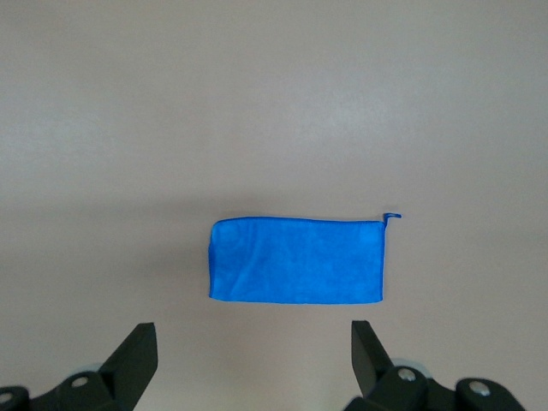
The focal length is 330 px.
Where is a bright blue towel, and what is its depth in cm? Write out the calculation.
Position in the image: (280, 260)
Edge pixels: (209, 262), (383, 258)
Size in pixels = sqrt((383 - 209)**2 + (262 - 258)**2) = 174 px
True size ~ 29.7 cm
Depth = focal length * true size / size in pixels = 330 * 29.7 / 174 = 56.3 cm
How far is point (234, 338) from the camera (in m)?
0.60
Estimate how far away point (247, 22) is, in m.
0.50
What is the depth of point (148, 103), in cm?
53.1
